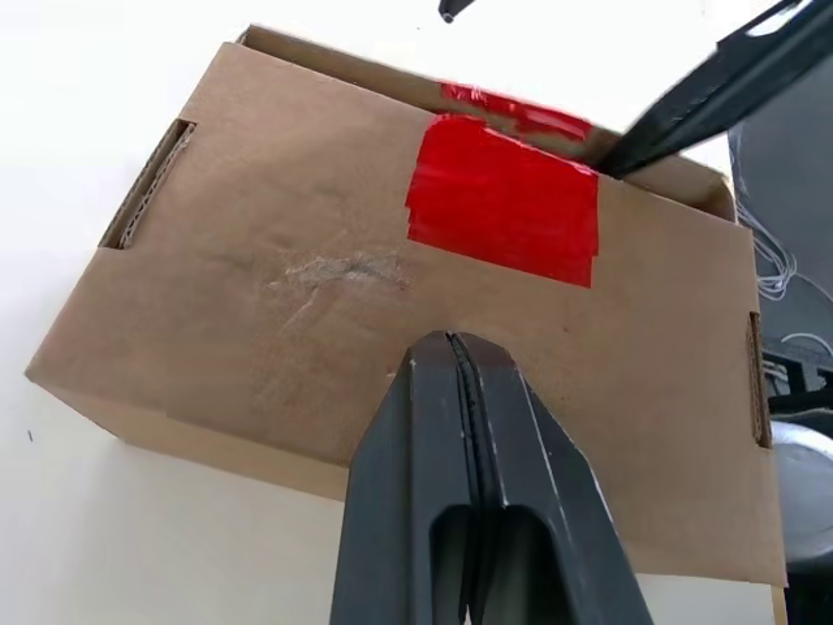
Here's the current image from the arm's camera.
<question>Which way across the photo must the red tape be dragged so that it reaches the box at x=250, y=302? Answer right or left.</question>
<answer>left</answer>
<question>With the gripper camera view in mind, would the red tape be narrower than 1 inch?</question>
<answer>No.</answer>
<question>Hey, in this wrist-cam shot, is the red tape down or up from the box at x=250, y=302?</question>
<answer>up</answer>
